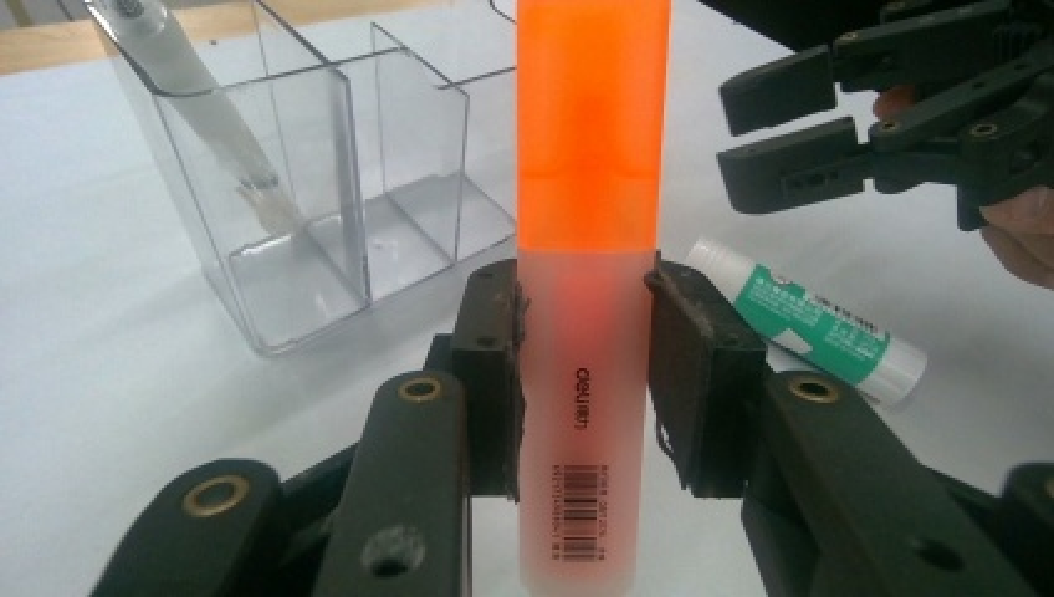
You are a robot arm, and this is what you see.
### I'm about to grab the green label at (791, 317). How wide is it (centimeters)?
2.3 centimeters

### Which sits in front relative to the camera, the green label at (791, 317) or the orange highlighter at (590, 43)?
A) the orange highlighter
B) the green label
A

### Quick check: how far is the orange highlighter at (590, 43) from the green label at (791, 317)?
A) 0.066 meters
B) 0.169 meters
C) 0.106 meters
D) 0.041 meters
B

